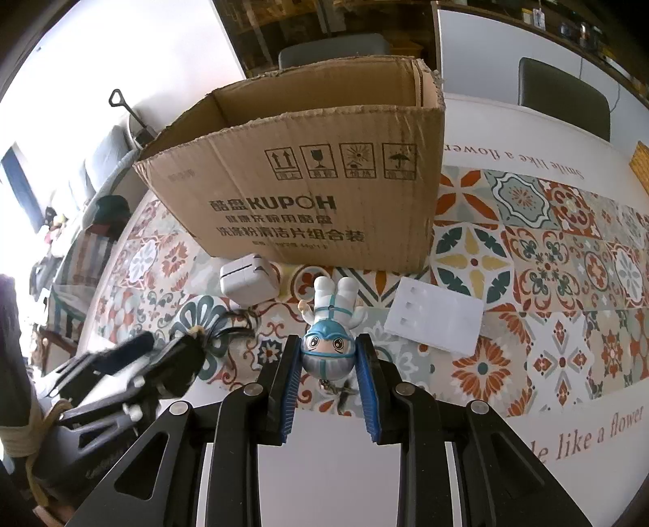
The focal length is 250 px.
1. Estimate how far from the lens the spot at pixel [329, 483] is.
14.7 cm
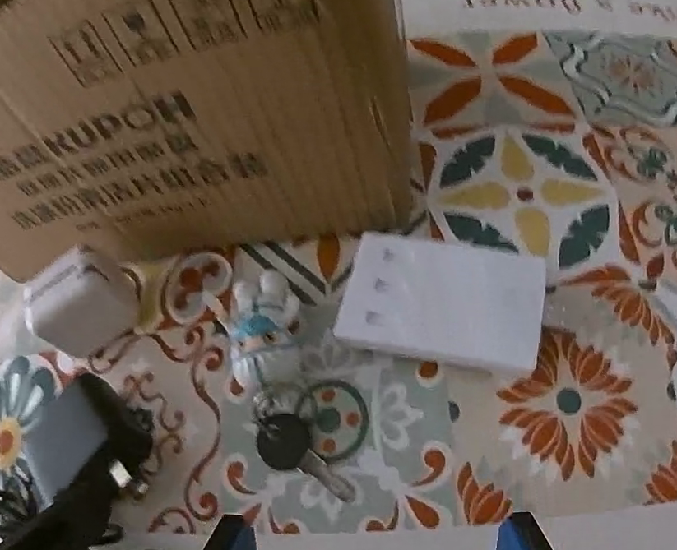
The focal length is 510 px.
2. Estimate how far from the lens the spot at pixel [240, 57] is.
14.3 cm
